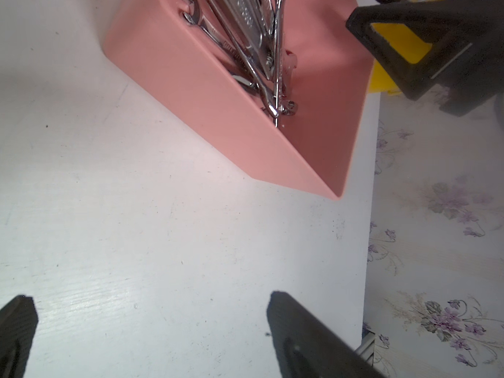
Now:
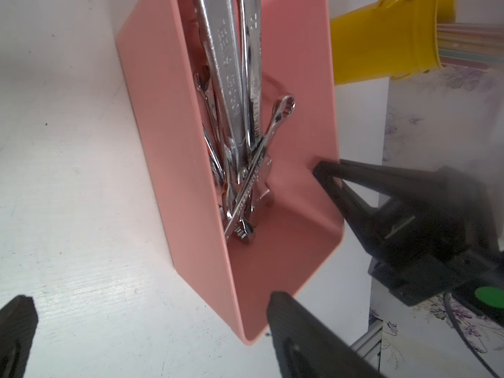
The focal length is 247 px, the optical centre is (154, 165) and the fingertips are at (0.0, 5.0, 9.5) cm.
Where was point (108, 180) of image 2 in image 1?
[109, 187]
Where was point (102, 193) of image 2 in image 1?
[103, 202]
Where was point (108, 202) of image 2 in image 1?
[109, 211]
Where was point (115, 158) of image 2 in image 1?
[118, 165]
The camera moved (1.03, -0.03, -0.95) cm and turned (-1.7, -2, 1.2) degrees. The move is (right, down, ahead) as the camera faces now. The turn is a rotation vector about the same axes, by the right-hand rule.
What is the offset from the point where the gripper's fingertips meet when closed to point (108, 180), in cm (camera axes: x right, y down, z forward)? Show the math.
In image 1: (109, 187)
Lens distortion: small, but non-square pixels can throw off triangulation
Estimated depth ≈ 19.6 cm
Right of the camera = (x - centre x) · depth / focal length = (108 - 154) · 19.6 / 247 = -3.7 cm
Down from the camera = (y - centre y) · depth / focal length = (180 - 165) · 19.6 / 247 = 1.2 cm
Offset = (right, down, depth) - fingertips = (-3.7, 1.2, 19.6) - (0.0, 5.0, 9.5) = (-3.7, -3.8, 10.1) cm
Would the fingertips close on that exact spot? no
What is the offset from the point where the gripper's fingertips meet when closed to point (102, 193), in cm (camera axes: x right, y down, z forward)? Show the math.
In image 1: (103, 202)
Lens distortion: small
With the camera's turn undone = (103, 202) rotated by (1.7, 2, -1.2) degrees = (113, 195)
Disparity in x = 113 - 102 = 11 px
Pixels from centre = 113 - 154 = -41 px
Depth = (focal length · move right - pixels from centre · move ahead) / disparity = (247 · 1.03 - (-41) · (-0.95)) / 11 = (254.41 - 38.95) / 11 = 215.46 / 11 = 19.6 cm
Right of the camera = (x - centre x) · depth / focal length = (102 - 154) · 19.6 / 247 = -4.1 cm
Down from the camera = (y - centre y) · depth / focal length = (193 - 165) · 19.6 / 247 = 2.2 cm
Offset = (right, down, depth) - fingertips = (-4.1, 2.2, 19.6) - (0.0, 5.0, 9.5) = (-4.1, -2.8, 10.1) cm
Would the fingertips close on that exact spot? no
